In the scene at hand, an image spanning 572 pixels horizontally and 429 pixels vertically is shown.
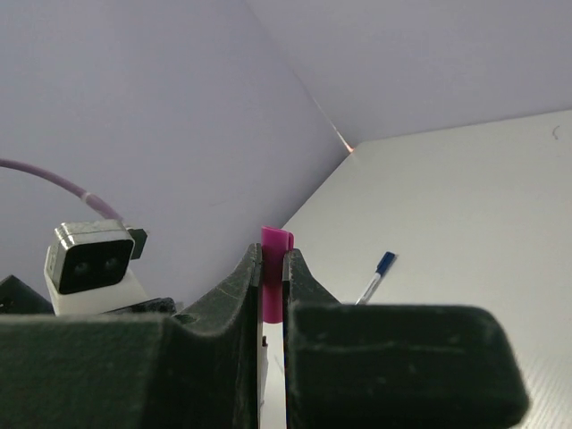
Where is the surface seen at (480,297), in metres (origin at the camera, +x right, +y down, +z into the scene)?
(0.210, 0.095, 0.389)

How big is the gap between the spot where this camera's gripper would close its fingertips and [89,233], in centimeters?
13.9

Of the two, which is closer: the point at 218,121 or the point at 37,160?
the point at 37,160

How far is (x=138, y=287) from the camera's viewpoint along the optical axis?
9.73 inches

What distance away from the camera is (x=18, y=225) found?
2.034 feet

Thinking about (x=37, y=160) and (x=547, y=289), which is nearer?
(x=547, y=289)

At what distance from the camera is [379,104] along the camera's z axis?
2.594 feet

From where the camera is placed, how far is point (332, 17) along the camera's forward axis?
2.305 ft

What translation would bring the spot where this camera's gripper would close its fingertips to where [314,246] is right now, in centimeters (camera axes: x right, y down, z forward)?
(4.5, 5.0, 53.6)

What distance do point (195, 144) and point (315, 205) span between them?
30.4 cm

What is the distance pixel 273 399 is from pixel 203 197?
72.7cm

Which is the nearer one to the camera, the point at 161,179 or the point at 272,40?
the point at 161,179

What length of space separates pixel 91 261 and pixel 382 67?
2.193 ft

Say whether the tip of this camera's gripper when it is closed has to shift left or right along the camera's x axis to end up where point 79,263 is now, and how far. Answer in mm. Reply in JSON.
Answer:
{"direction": "left", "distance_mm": 126}

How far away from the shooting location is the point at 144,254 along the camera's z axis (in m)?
0.732

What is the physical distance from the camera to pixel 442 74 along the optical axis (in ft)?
2.079

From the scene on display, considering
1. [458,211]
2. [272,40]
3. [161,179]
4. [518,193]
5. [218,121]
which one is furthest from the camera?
[272,40]

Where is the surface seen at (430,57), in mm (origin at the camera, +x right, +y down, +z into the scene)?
(247, -277, 625)

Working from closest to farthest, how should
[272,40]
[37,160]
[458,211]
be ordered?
[458,211] → [37,160] → [272,40]

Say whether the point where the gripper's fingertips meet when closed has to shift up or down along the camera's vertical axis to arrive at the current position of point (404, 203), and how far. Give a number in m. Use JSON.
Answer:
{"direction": "up", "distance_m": 0.032}

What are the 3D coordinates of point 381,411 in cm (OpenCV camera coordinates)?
(0.8, 1.7, 3.0)

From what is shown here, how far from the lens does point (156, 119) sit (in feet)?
2.401

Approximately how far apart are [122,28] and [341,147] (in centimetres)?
58.8

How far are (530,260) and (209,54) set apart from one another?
724mm

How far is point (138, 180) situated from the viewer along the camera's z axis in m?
0.720

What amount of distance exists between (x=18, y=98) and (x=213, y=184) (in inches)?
15.00

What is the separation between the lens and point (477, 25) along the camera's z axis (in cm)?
53.4
